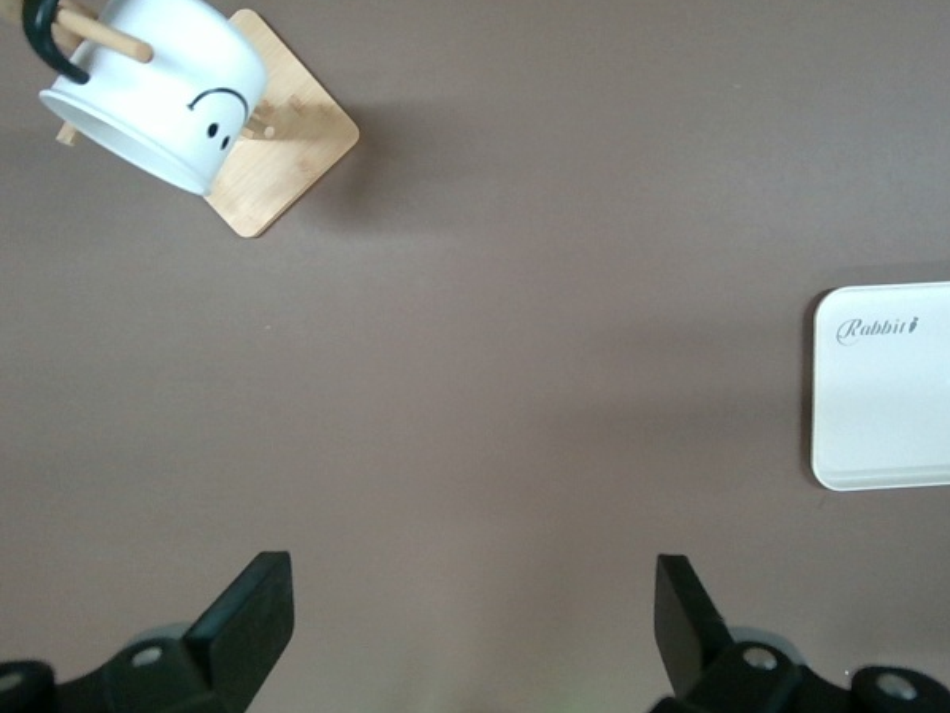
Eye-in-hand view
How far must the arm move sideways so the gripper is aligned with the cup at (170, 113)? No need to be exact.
17 cm to the left.
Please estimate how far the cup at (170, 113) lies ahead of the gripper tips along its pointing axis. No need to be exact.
18 cm.
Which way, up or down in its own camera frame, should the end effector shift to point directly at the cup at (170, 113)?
Up.
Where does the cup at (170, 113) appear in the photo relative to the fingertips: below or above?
Above.
